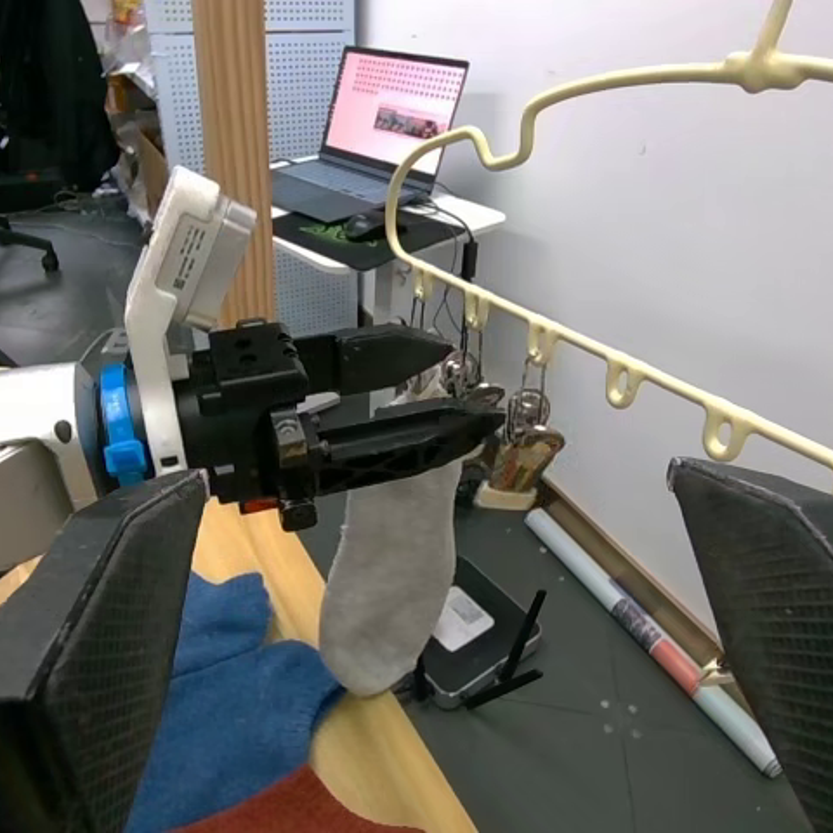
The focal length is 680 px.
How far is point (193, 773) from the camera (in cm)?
33.5
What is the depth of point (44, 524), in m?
0.201
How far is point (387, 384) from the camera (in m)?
0.254
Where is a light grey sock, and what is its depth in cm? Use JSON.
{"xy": [393, 556], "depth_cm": 29.8}
